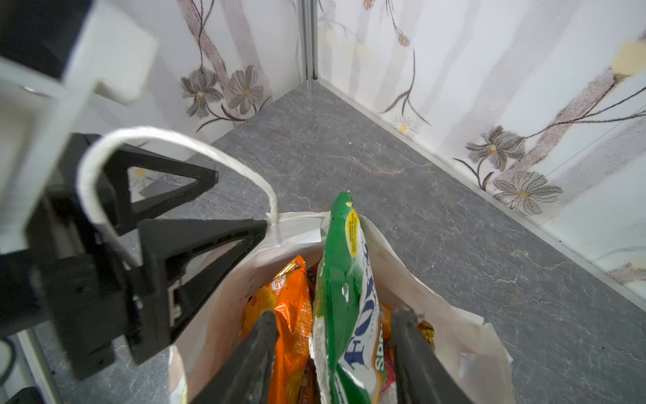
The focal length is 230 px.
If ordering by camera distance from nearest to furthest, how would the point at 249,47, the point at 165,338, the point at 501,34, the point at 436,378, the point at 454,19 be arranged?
the point at 436,378 < the point at 165,338 < the point at 501,34 < the point at 454,19 < the point at 249,47

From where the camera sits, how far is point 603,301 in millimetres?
405

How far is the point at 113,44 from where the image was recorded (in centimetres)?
8.1

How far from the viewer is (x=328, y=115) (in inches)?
22.90

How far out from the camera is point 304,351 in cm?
17.7

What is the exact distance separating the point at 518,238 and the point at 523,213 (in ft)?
0.244

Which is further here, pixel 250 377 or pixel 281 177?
pixel 281 177

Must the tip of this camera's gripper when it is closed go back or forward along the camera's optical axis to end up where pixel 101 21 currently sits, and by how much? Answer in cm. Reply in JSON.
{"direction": "back", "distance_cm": 1.8}

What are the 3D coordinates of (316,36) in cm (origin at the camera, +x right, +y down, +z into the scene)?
(-3.9, -38.1, 59.1)

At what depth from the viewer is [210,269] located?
0.462 feet

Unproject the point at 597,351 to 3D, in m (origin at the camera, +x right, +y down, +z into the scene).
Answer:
(0.428, 0.240, 0.368)

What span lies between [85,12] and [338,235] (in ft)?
0.429

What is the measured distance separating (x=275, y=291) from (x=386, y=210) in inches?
12.50

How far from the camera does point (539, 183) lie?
1.451ft

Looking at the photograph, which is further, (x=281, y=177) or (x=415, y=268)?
(x=281, y=177)

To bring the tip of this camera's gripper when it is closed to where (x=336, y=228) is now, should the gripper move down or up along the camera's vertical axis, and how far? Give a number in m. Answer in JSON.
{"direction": "up", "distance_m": 0.031}

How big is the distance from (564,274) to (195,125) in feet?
2.629

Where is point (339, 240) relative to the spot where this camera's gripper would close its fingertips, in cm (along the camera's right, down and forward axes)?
(0.6, -2.5, 4.0)

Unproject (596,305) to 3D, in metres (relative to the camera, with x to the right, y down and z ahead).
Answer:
(0.465, 0.184, 0.401)

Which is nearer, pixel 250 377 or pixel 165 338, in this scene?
pixel 250 377

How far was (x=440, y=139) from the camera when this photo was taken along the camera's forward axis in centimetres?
53.1

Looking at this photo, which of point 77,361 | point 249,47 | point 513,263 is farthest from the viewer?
point 249,47

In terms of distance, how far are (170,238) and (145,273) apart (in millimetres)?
17

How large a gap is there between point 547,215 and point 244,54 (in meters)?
0.715

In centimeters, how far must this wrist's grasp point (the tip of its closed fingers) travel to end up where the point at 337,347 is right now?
2.7

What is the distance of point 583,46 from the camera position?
30.6 cm

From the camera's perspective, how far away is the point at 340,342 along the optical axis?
4.48 inches
